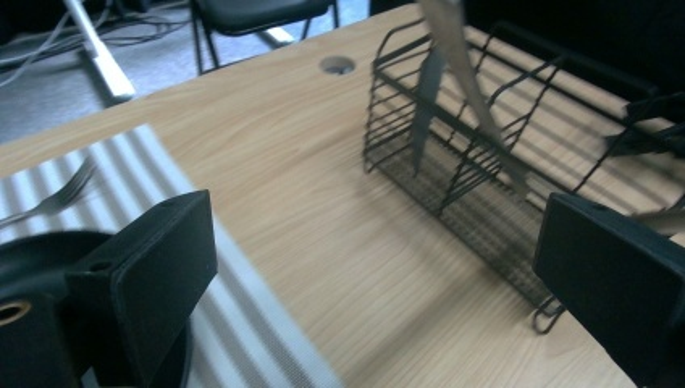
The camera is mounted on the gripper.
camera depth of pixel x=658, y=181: 35.9 centimeters
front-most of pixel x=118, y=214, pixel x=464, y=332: pixel x=464, y=332
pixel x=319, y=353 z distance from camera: 24.4 centimeters
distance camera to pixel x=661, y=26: 97.0 centimeters
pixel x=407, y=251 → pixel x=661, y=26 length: 118.5 centimeters
